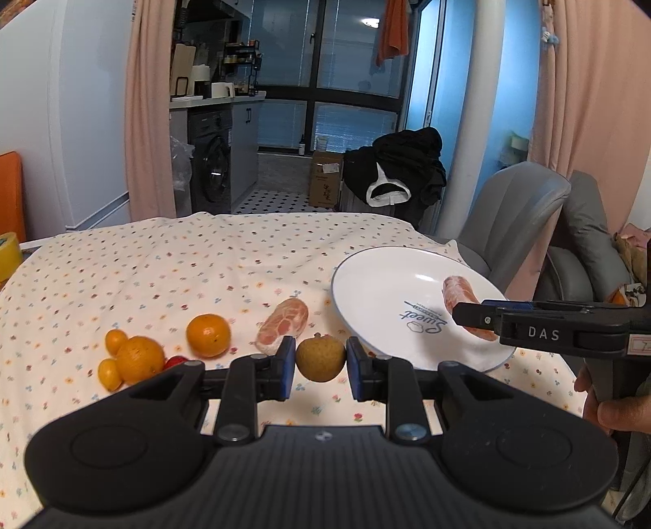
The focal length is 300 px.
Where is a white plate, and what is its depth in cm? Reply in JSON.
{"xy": [389, 280], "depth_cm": 36.0}
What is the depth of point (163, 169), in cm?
110.7
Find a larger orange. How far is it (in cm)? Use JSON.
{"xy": [139, 359], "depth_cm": 19.8}
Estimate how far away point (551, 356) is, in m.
0.279
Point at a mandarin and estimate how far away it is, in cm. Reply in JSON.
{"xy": [208, 335], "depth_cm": 23.5}
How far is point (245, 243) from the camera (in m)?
0.433
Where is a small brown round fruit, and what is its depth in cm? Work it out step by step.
Location: (320, 357)
Edges: (315, 381), (325, 334)
Size in pixels = sqrt((325 - 315)^2 + (381 - 334)^2) = 48 px
True size: about 2.4 cm
Distance = focal length * true size / size in pixels = 300 * 2.4 / 48 = 15.0 cm
